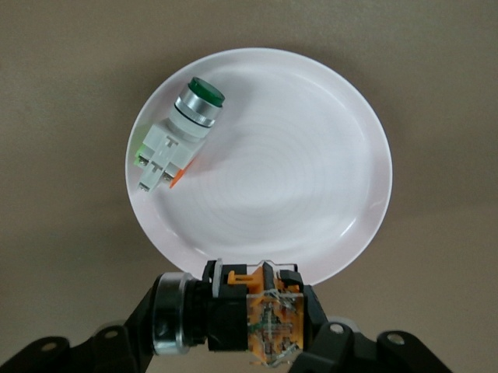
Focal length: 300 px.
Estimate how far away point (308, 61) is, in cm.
18.0
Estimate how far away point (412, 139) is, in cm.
20.5
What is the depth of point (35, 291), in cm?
29.5
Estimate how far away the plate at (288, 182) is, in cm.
20.4
